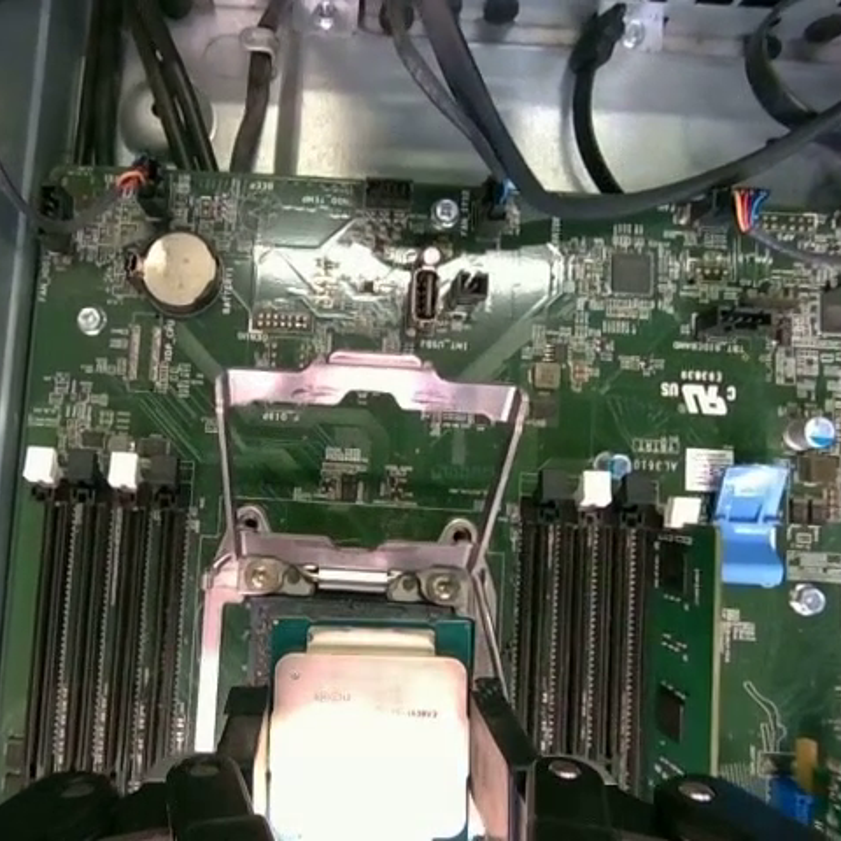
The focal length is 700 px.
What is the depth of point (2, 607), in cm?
18.1
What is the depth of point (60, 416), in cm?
18.6
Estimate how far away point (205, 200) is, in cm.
19.1
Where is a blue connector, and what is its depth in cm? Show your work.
Pixel: (754, 489)
Endpoints: (746, 583), (753, 464)
Span in pixels = √((753 − 746)² + (583 − 464)²) = 119 px
True span ≈ 3.1 cm
Depth = focal length × true span ÷ span in pixels = 700 × 3.1 ÷ 119 = 18.2 cm
